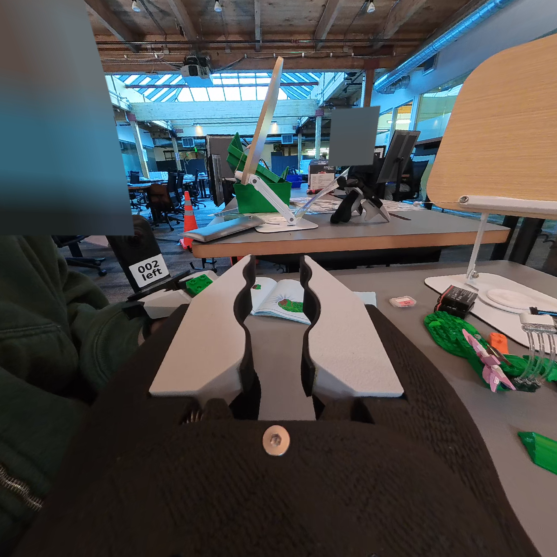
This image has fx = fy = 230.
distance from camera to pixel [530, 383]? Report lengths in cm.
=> The estimated depth of pixel [530, 383] from the camera is 21.1 centimeters.
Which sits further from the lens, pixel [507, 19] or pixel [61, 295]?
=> Looking at pixel [61, 295] and pixel [507, 19], the one further back is pixel [507, 19].
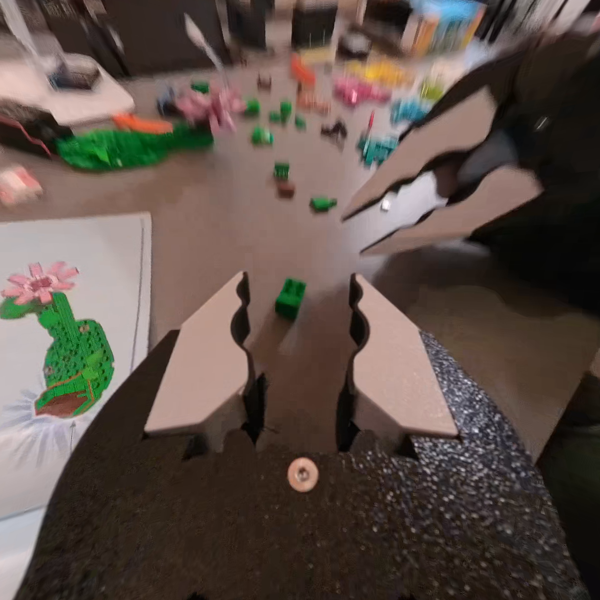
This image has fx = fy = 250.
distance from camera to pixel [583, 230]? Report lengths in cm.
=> The estimated depth of pixel [583, 230] from the camera is 21.3 centimeters.
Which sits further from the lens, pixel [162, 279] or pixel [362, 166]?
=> Looking at pixel [362, 166] and pixel [162, 279], the one further back is pixel [362, 166].
